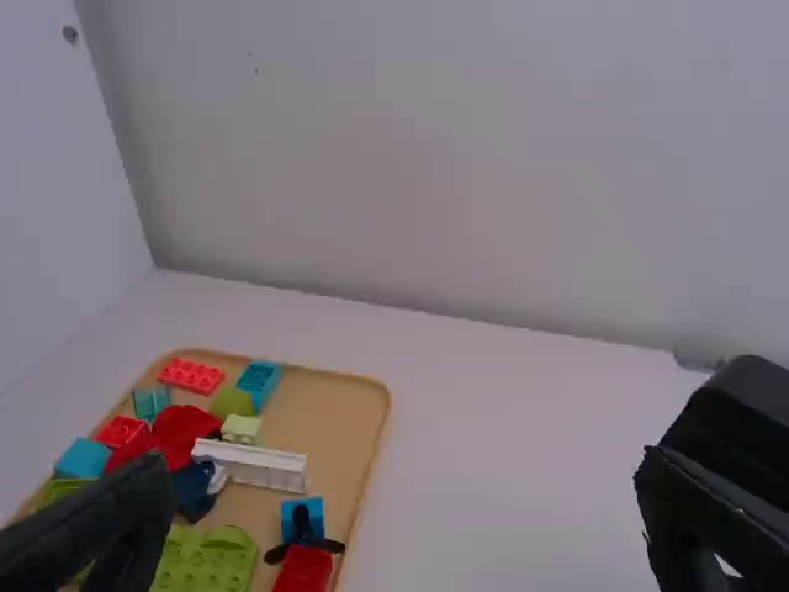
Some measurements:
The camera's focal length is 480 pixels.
Q1. Find the left/right offset of the small blue block seen at x=86, y=456 relative to the tips of the gripper.
(A) right by 0.269 m (B) left by 0.269 m
A1. (B)

Q2. Ignoring left-right and up-down, how far ahead of the fingers along the gripper's pointing direction is the small blue block seen at x=86, y=456?
(A) 0.147 m (B) 0.369 m (C) 0.233 m
A2. (C)

